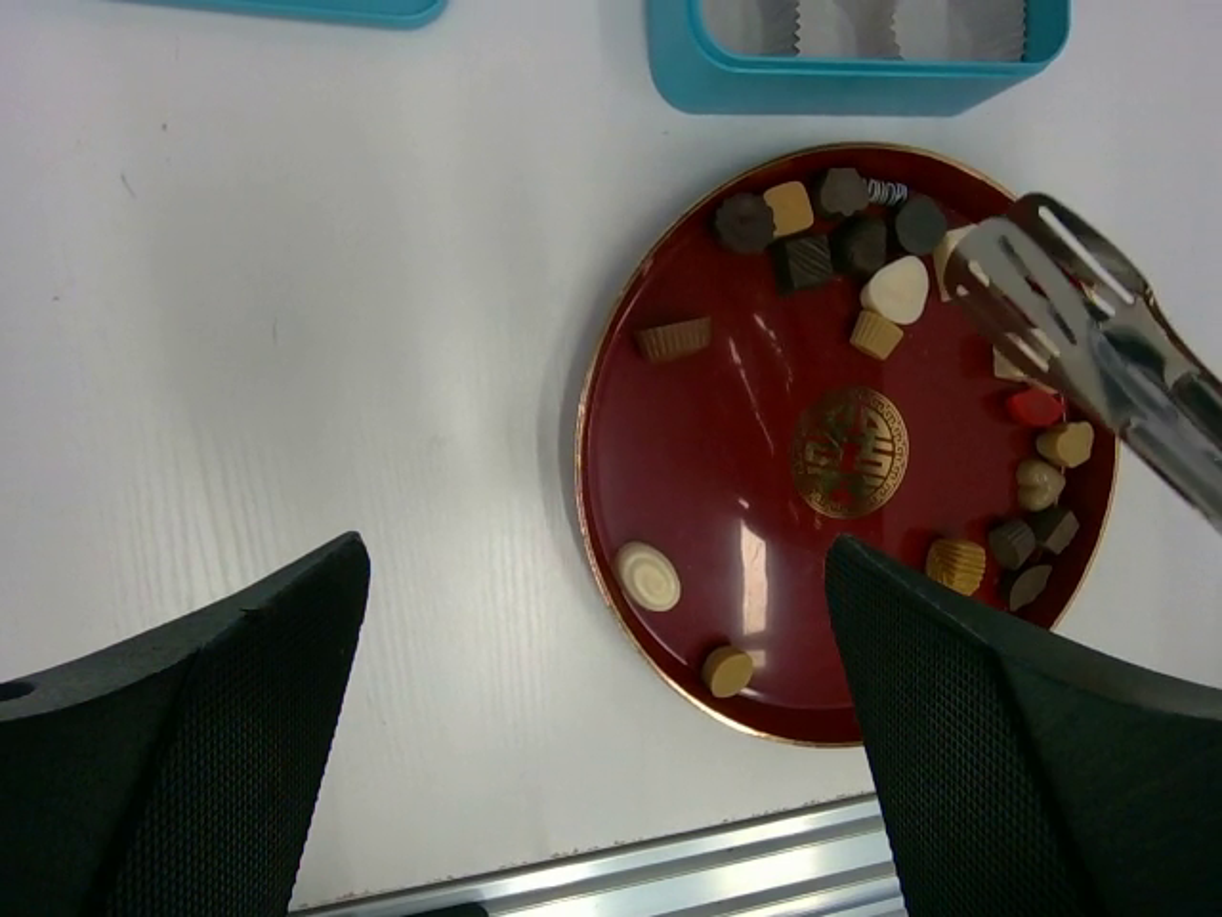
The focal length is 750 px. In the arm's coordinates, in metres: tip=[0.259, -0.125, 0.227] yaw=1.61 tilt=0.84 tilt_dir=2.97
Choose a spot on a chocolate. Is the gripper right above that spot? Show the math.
Chocolate: pixel (745, 224)
Where the gripper would land: (500, 476)
Gap right in the picture ≈ 0.112 m
Gap up in the picture ≈ 0.118 m
Picture right, in the arm's axes = (cos(yaw), sin(yaw)) = (cos(1.61), sin(1.61)) = (-0.039, 0.999)
Picture up, in the arm's axes = (-sin(yaw), cos(yaw)) = (-0.999, -0.039)
Move = gap right · picture right + gap up · picture up = 0.112 · (-0.039, 0.999) + 0.118 · (-0.999, -0.039) = (-0.122, 0.107) m
Target = tip + move = (0.259, -0.125) + (-0.122, 0.107) = (0.137, -0.018) m
Length of the move = √((-0.122)² + 0.107²) = 0.162 m
Lined up (within 0.02 m)? 0.162 ≥ 0.02, so no
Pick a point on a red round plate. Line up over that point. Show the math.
Red round plate: pixel (694, 444)
Where the gripper would land: (500, 476)
Gap right in the picture ≈ 0.095 m
Gap up in the picture ≈ 0.014 m
Picture right, in the arm's axes = (cos(yaw), sin(yaw)) = (cos(1.61), sin(1.61)) = (-0.039, 0.999)
Picture up, in the arm's axes = (-sin(yaw), cos(yaw)) = (-0.999, -0.039)
Move = gap right · picture right + gap up · picture up = 0.095 · (-0.039, 0.999) + 0.014 · (-0.999, -0.039) = (-0.018, 0.094) m
Target = tip + move = (0.259, -0.125) + (-0.018, 0.094) = (0.241, -0.031) m
Length of the move = √((-0.018)² + 0.094²) = 0.096 m
Lined up before moving (within 0.02 m)? 0.096 ≥ 0.02, so no
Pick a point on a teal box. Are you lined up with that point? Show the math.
Teal box: pixel (701, 77)
Where the gripper would land: (500, 476)
Gap right in the picture ≈ 0.085 m
Gap up in the picture ≈ 0.175 m
Picture right, in the arm's axes = (cos(yaw), sin(yaw)) = (cos(1.61), sin(1.61)) = (-0.039, 0.999)
Picture up, in the arm's axes = (-sin(yaw), cos(yaw)) = (-0.999, -0.039)
Move = gap right · picture right + gap up · picture up = 0.085 · (-0.039, 0.999) + 0.175 · (-0.999, -0.039) = (-0.178, 0.078) m
Target = tip + move = (0.259, -0.125) + (-0.178, 0.078) = (0.081, -0.047) m
Length of the move = √((-0.178)² + 0.078²) = 0.194 m
Lined up (within 0.02 m)? 0.194 ≥ 0.02, so no
